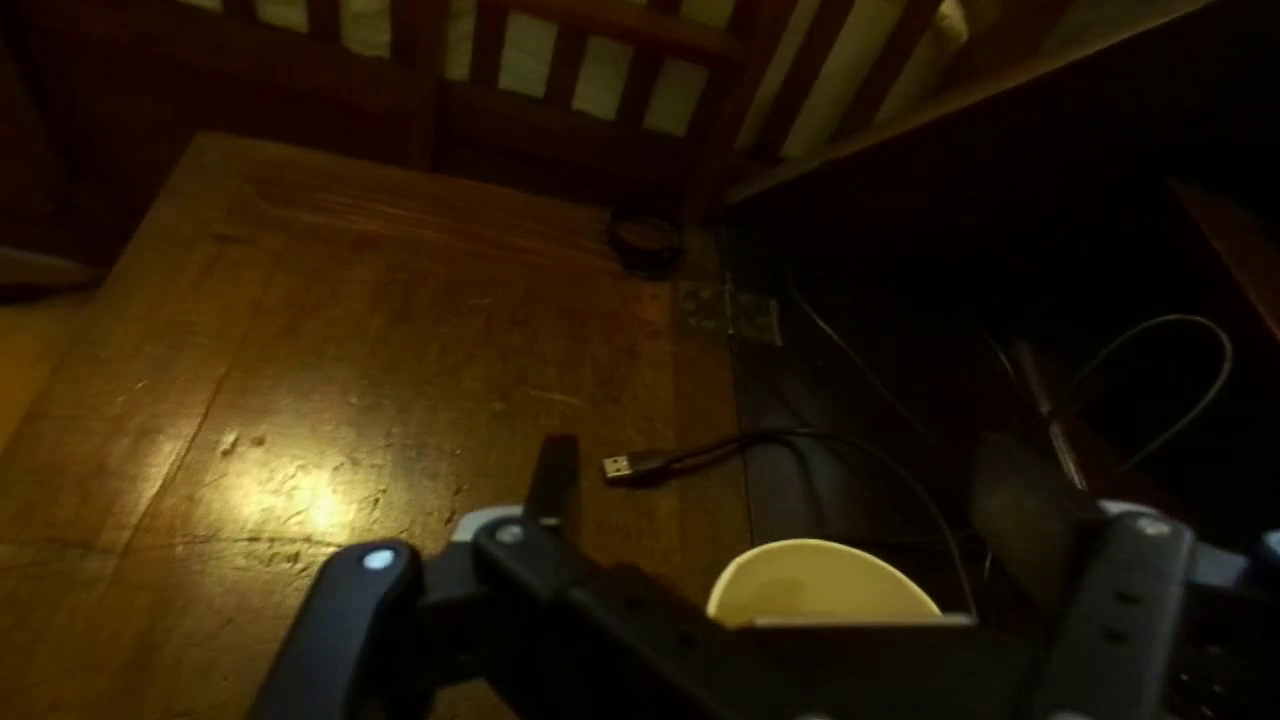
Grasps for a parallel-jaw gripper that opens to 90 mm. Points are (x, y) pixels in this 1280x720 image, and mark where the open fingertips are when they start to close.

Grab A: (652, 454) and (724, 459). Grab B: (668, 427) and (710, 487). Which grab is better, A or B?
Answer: B

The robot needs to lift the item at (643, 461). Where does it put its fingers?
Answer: [[668, 437], [691, 486]]

